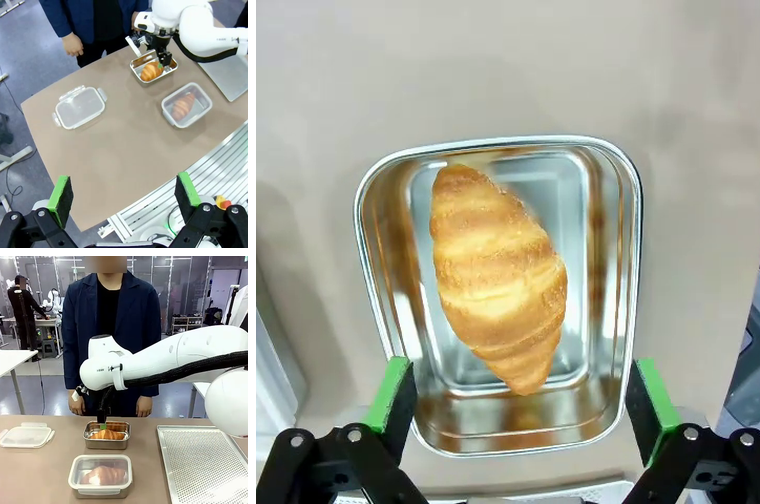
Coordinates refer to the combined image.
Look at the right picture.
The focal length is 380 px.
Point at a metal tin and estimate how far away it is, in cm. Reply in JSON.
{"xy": [604, 305], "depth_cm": 22.0}
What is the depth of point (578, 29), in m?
0.179
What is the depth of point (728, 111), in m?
0.201
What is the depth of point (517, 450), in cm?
21.7
